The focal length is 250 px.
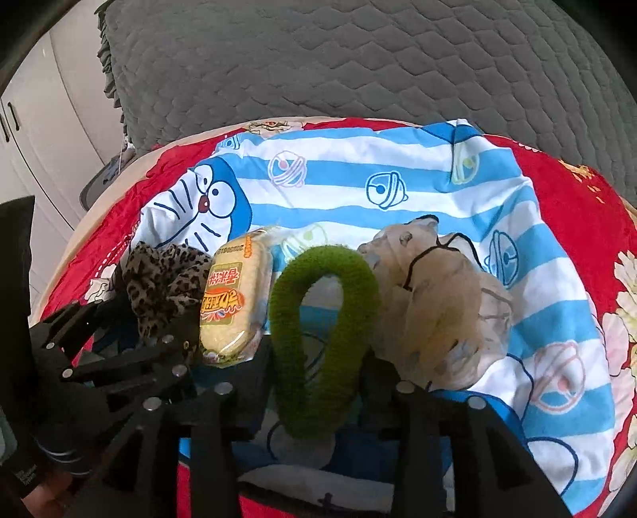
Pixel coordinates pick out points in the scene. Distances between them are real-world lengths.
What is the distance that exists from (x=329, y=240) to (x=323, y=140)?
9.0 centimetres

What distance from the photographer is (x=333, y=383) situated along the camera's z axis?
0.10 meters

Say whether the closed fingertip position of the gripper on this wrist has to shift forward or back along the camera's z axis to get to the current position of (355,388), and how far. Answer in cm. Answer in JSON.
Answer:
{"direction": "back", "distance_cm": 3.4}

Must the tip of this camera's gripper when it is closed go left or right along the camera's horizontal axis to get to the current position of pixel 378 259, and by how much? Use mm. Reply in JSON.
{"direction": "right", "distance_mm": 27}

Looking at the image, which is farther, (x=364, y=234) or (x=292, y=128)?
(x=292, y=128)

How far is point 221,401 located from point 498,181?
197 mm

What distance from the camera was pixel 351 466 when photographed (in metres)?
0.09

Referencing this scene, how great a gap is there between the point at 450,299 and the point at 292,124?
330 mm

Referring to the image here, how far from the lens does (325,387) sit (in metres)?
0.10

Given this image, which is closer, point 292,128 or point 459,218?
point 459,218

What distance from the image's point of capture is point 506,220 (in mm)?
119

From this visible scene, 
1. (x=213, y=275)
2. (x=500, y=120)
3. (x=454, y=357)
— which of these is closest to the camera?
(x=454, y=357)

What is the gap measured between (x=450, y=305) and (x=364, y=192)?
5.30 inches

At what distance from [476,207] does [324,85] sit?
1.098 ft

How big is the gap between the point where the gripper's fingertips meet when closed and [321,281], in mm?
46

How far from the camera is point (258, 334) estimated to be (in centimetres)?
12.4

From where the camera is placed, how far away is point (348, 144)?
177 millimetres

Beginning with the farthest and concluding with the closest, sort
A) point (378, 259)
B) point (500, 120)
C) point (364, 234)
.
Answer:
point (500, 120)
point (364, 234)
point (378, 259)

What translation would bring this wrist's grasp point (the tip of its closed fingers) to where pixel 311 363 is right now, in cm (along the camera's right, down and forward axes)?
(-0.5, 1.1, 0.2)

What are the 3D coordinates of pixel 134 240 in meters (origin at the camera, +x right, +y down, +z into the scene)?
(-0.152, -0.032, 0.160)

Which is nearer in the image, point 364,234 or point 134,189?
point 364,234

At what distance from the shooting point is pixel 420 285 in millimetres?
98

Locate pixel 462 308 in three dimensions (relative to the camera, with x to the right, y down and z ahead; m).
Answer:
(0.061, 0.013, 0.089)

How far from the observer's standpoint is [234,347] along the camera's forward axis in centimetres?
11.8

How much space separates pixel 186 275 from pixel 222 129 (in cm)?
37.8

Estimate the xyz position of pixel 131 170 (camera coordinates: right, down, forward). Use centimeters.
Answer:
(-43.3, -25.0, 40.3)

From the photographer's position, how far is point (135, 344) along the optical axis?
0.16m
